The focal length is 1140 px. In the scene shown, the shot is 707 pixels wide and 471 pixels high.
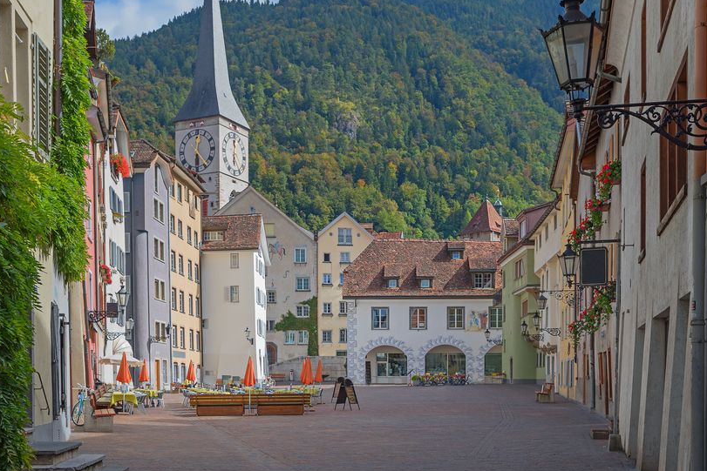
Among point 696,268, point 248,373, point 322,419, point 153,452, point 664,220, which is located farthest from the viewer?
point 248,373

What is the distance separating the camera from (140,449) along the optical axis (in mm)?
20209

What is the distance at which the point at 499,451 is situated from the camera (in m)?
19.4

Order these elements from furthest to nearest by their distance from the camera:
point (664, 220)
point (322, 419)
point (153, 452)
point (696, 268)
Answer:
point (322, 419)
point (153, 452)
point (664, 220)
point (696, 268)

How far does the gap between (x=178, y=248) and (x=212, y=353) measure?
36.9 ft

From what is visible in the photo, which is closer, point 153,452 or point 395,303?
point 153,452

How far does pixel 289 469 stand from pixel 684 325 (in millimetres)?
7067

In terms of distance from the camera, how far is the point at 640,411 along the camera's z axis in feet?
50.3

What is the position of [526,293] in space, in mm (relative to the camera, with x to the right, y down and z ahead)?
(9796, 3298, 64385)

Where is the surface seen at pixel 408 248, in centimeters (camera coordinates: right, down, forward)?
(381, 91, 7921)

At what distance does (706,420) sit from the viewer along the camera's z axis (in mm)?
9320

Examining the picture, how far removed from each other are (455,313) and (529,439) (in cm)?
5543

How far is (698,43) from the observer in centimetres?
982

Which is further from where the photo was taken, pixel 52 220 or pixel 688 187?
pixel 52 220

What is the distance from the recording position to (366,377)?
76500 millimetres

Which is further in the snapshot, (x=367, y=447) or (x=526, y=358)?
(x=526, y=358)

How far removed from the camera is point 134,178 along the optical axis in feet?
185

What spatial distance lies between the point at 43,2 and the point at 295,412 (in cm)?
1872

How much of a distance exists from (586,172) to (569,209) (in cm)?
1332

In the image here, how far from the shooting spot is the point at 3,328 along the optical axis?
1037 cm

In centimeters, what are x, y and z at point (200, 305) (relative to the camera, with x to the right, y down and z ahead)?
(-998, 454, 7450)

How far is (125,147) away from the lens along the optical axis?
45366 mm

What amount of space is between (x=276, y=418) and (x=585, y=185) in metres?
11.9
